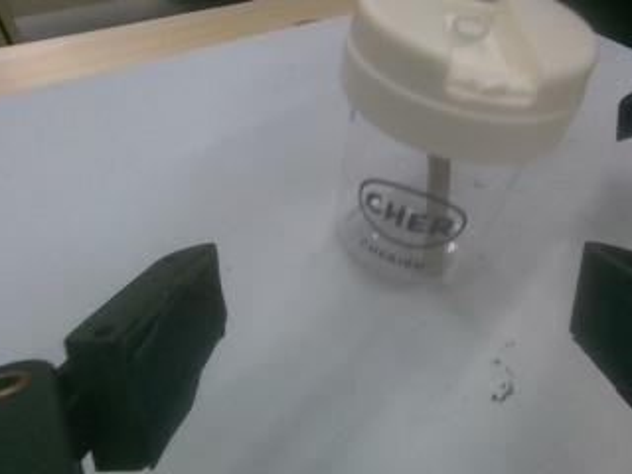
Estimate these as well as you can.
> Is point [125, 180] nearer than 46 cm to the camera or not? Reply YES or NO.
YES.
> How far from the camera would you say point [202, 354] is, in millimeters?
85 mm, roughly.
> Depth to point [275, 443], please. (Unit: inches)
Looks like 6.1 in.
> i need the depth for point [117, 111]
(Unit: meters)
0.273 m.
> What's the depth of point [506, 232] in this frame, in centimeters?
I'd estimate 23.1 cm.
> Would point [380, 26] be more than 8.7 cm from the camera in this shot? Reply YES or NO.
YES.
